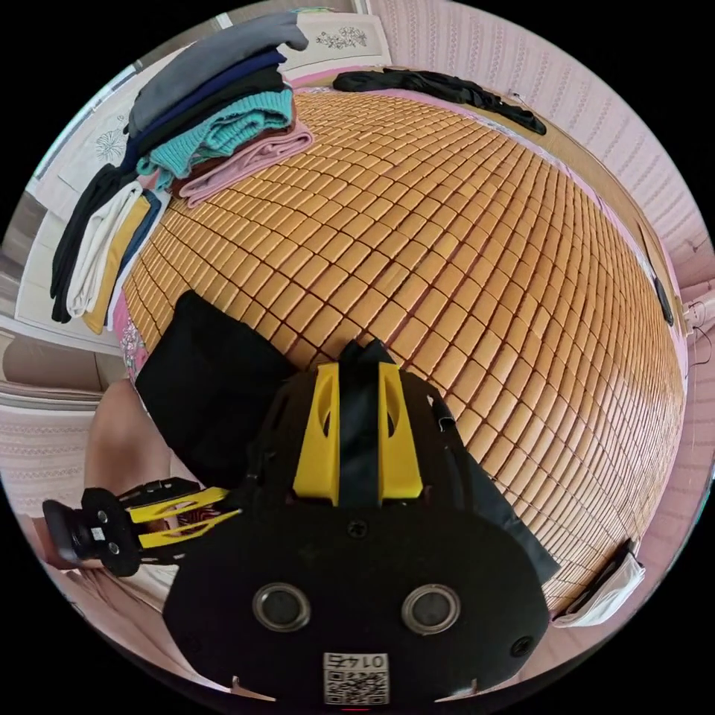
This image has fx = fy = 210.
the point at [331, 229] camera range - 22.0 cm
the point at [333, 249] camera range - 21.5 cm
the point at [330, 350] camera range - 19.8 cm
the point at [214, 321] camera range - 18.1 cm
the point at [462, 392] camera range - 18.7 cm
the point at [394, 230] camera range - 21.8 cm
